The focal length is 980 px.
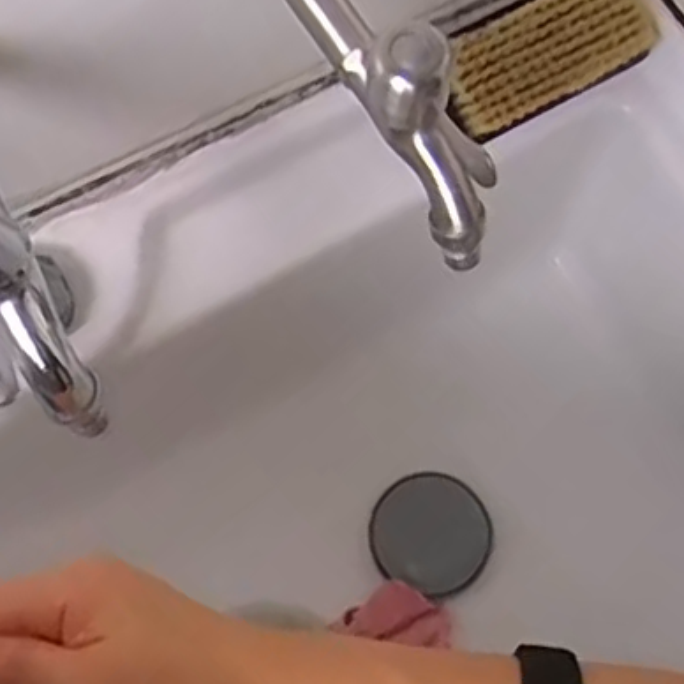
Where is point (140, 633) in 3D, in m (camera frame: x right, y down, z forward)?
(-0.067, 0.097, 0.334)

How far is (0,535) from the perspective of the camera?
59.3cm

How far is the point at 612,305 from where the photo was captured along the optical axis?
2.328 feet

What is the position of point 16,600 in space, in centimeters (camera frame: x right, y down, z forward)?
(-11.2, 8.9, 34.6)

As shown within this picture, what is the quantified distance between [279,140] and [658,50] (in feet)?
0.771

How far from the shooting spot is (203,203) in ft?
1.747

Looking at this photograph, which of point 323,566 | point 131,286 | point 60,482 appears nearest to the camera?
point 131,286

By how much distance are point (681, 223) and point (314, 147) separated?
0.249 meters

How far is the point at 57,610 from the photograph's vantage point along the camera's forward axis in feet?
1.120

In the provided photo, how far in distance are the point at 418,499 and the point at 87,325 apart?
27.4 centimetres

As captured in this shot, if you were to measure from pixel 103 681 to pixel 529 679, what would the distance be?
141 millimetres

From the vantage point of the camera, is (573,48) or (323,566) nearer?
(573,48)

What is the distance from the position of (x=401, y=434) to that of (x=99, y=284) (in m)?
0.256

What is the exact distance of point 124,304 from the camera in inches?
20.30

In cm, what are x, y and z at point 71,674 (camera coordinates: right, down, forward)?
(-8.8, 10.9, 32.9)

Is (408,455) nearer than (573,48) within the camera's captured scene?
No

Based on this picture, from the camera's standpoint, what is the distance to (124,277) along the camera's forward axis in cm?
51.6

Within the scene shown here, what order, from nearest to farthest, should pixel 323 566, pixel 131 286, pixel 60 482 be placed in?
1. pixel 131 286
2. pixel 60 482
3. pixel 323 566

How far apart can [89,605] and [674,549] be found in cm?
45.8

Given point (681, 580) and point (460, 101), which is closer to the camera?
point (460, 101)

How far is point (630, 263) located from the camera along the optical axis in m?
0.671

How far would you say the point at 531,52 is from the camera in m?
0.529

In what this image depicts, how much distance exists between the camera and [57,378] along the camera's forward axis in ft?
1.125
